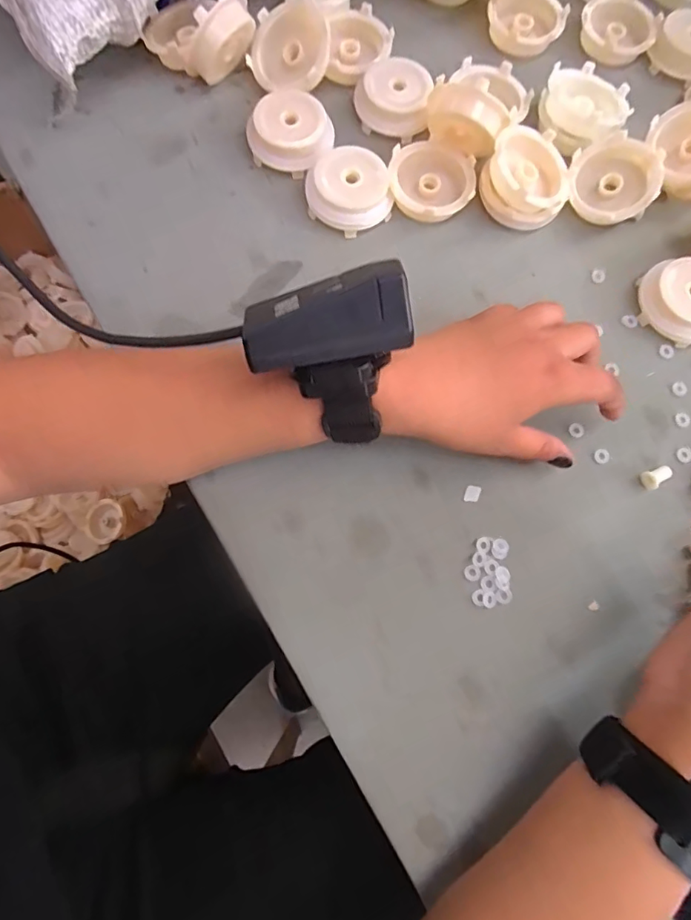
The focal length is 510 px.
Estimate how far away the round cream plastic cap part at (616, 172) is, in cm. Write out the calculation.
Endpoints: (619, 130), (618, 223)
Real size ~ 6.3 cm
Size in pixels = sqrt((619 - 618)**2 + (223 - 130)**2) = 93 px
Distance from the camera = focal length * real size / size in pixels = 510 * 6.3 / 93 = 34.5 cm
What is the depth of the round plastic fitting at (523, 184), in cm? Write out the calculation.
Endpoints: (522, 125), (522, 232)
Real size ~ 7.1 cm
Size in pixels = 232 - 125 = 107 px
Distance from the camera = focal length * real size / size in pixels = 510 * 7.1 / 107 = 33.8 cm
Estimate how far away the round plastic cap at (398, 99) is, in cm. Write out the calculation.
Endpoints: (400, 56), (400, 140)
Real size ~ 5.9 cm
Size in pixels = 140 - 56 = 84 px
Distance from the camera = focal length * real size / size in pixels = 510 * 5.9 / 84 = 35.8 cm
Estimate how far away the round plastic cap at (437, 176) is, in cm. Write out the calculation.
Endpoints: (390, 181), (476, 181)
Real size ~ 5.9 cm
Size in pixels = 476 - 390 = 86 px
Distance from the camera = focal length * real size / size in pixels = 510 * 5.9 / 86 = 35.0 cm
